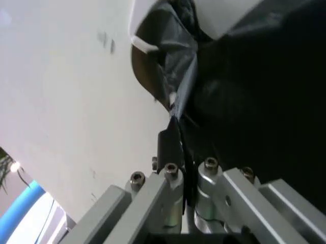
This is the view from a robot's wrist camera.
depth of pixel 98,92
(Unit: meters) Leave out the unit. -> 0.289
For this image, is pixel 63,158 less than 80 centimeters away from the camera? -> yes
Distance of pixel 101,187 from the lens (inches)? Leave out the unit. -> 18.0
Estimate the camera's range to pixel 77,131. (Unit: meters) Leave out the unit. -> 0.386
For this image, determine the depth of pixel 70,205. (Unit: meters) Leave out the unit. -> 0.669
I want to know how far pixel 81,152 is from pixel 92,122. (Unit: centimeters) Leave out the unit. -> 11.9
